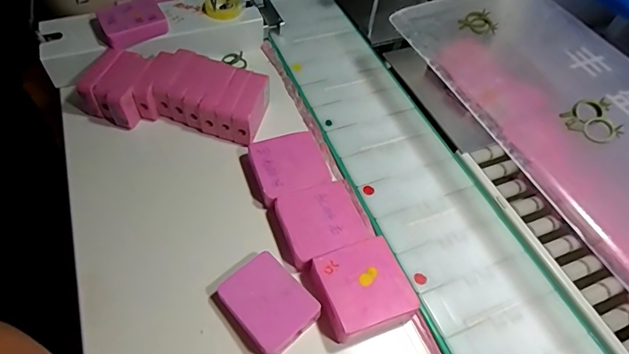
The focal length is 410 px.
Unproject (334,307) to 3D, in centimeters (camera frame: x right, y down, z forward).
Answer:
(1.5, 10.1, 32.4)

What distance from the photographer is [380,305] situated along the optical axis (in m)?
0.326

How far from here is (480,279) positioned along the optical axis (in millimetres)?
366

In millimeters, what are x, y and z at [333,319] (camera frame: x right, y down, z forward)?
(14, 110, 324)

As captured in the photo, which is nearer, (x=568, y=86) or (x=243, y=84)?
(x=568, y=86)

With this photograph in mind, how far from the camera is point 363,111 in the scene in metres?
0.470

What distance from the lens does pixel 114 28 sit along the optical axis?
0.432 m

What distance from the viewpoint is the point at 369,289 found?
33.4 centimetres

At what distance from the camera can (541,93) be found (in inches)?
14.57

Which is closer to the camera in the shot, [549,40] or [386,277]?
[386,277]

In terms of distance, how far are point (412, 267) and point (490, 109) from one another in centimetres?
15.1

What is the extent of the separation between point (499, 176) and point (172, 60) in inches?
14.72

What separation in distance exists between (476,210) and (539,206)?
0.072 metres

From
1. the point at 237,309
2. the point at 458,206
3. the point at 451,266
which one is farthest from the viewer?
the point at 458,206

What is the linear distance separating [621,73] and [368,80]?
0.241m

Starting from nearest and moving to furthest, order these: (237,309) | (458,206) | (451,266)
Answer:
(237,309) → (451,266) → (458,206)

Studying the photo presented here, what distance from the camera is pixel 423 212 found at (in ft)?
1.315

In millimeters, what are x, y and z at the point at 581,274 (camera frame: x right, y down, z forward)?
(239, 87, 392)

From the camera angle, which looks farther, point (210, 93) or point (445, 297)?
point (210, 93)

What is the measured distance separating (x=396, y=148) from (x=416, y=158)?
0.024m

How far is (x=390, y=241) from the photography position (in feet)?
1.257

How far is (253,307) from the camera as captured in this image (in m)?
0.328

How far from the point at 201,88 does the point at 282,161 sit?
0.116 meters
